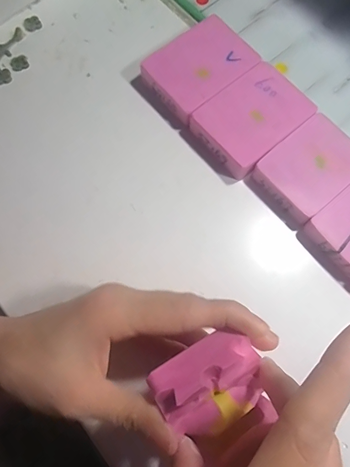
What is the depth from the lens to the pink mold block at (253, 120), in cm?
26.6
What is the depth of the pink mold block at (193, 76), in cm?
27.7
